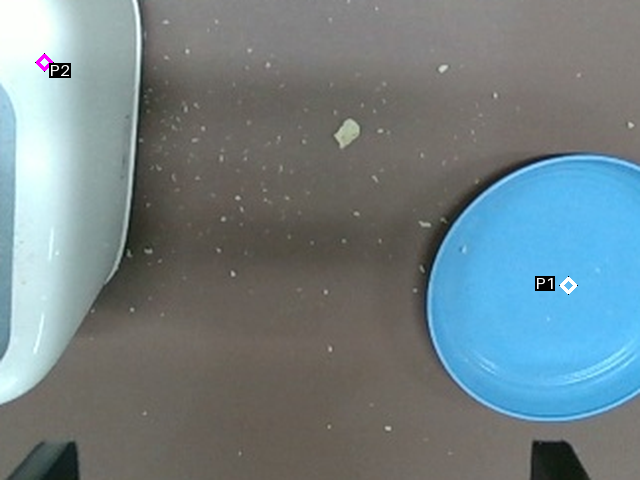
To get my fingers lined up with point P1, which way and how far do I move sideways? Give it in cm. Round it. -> 16 centimeters to the right.
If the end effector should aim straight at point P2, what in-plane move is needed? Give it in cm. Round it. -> 12 centimeters to the left, 9 centimeters up.
